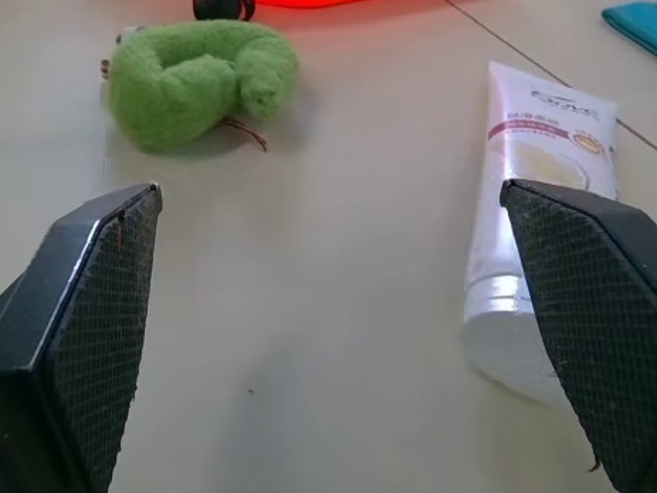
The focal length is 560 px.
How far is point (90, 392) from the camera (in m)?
0.066
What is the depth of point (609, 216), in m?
0.075
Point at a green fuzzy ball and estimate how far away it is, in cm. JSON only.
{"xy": [180, 77], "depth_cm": 19.5}
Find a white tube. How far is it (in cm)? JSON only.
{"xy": [549, 129], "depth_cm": 22.3}
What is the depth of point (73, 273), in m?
0.067
